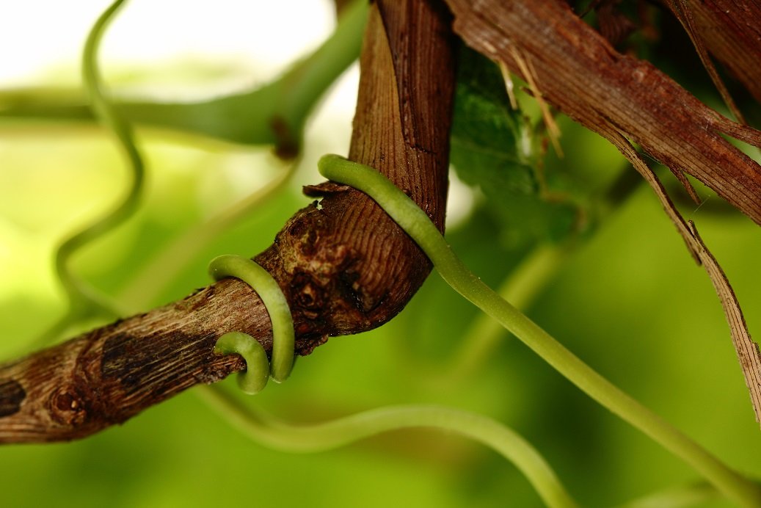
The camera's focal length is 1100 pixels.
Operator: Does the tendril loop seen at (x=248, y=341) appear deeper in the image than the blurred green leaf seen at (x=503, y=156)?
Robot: Nope
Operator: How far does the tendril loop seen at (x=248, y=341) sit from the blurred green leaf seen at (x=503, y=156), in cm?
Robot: Approximately 6.5 centimetres
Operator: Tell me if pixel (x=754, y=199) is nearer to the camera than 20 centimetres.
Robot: Yep
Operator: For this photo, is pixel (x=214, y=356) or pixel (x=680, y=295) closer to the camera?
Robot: Pixel (x=214, y=356)
